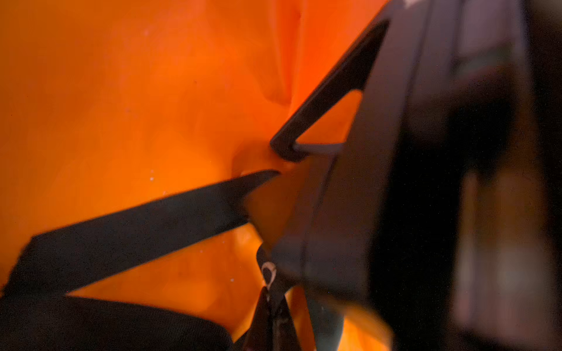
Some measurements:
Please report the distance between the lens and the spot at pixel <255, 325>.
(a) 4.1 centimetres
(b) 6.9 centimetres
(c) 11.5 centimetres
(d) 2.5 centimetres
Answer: b
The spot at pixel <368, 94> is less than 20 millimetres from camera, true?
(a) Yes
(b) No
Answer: b
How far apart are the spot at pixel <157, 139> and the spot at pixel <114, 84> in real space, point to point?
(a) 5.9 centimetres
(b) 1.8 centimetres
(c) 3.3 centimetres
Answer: c
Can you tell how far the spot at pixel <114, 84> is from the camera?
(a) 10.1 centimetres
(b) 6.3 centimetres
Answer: a
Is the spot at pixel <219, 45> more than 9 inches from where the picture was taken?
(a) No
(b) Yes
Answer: a
